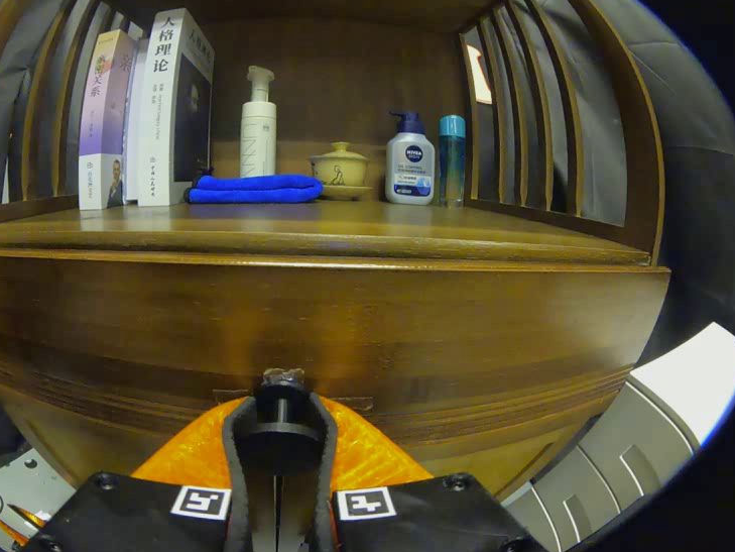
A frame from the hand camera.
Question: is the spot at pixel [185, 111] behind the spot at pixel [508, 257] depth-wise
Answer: Yes.

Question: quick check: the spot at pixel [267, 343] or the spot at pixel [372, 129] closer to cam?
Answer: spot at pixel [267, 343]

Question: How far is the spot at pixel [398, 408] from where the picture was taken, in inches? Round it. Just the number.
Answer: 7

